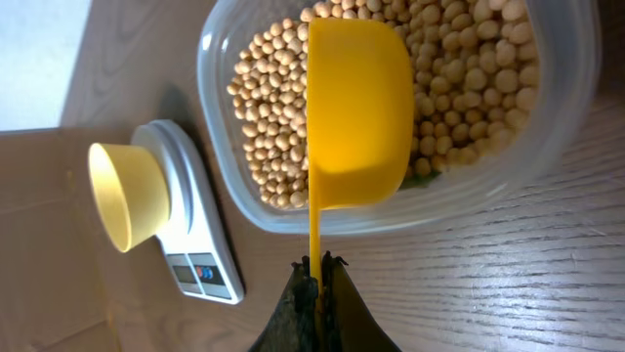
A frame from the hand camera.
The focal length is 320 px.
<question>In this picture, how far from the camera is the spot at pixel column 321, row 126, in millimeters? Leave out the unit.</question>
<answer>91</answer>
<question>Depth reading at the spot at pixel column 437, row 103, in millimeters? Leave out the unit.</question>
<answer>115</answer>
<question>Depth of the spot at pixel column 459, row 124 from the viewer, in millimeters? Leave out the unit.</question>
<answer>111</answer>
